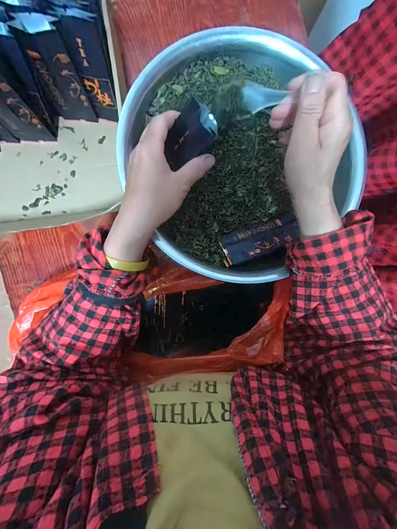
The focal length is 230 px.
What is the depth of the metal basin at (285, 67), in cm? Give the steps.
Edges: (241, 26), (241, 282)
True span ~ 39.6 cm
Span in pixels = 282 - 26 = 256 px
Depth = focal length * true span / span in pixels = 230 * 39.6 / 256 = 35.6 cm
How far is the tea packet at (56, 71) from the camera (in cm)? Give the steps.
Edges: (23, 6), (76, 120)
True span ~ 17.3 cm
Span in pixels = sqrt((76 - 23)**2 + (120 - 6)**2) = 126 px
Depth = focal length * true span / span in pixels = 230 * 17.3 / 126 = 31.6 cm
